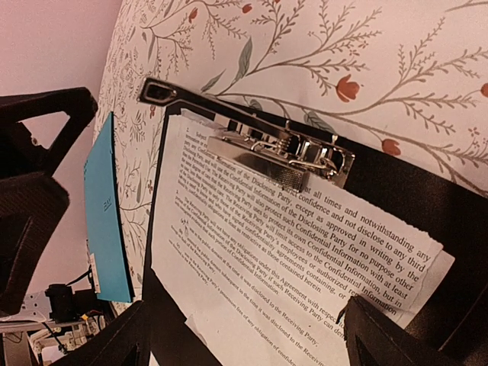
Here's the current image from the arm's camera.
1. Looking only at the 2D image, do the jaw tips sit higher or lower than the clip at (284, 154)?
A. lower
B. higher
A. lower
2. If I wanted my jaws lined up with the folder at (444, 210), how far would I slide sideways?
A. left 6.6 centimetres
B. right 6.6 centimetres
B. right 6.6 centimetres
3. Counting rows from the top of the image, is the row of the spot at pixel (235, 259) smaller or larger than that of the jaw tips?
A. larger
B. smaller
B. smaller
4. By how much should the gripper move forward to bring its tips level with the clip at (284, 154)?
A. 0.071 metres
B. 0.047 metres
B. 0.047 metres
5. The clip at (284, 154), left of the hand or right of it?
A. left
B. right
B. right
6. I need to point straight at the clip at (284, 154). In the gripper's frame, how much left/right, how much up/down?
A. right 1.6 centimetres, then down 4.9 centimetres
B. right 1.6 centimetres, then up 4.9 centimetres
B. right 1.6 centimetres, then up 4.9 centimetres
